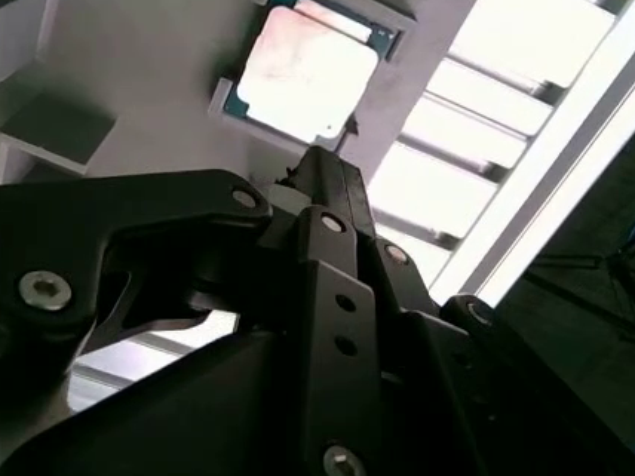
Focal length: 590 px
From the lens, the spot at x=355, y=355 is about 3.4 in away.
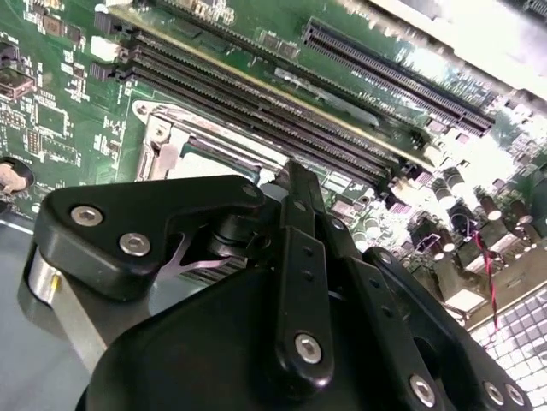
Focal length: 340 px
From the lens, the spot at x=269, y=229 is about 4.4 in away.
